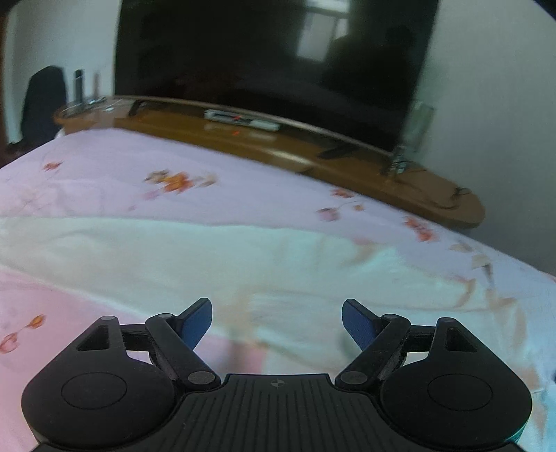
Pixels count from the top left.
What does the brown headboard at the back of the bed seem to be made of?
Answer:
It seems to be made of wood.
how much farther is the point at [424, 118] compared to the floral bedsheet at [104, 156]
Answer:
42.8 cm
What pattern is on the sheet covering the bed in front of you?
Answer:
A floral print
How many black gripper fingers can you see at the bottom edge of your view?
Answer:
There are two black gripper fingers.
